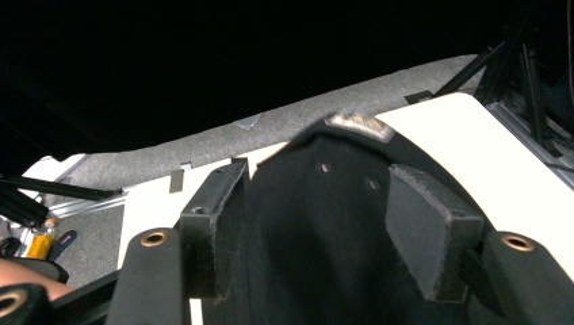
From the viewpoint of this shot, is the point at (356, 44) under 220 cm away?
Yep
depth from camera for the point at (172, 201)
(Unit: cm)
The depth is 46.0 cm.
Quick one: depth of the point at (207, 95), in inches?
Approximately 45.0 in.
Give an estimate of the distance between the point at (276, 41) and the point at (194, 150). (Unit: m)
approx 0.666 m
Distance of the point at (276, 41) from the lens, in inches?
Around 41.1 in.
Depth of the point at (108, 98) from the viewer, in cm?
The depth is 104.0 cm.
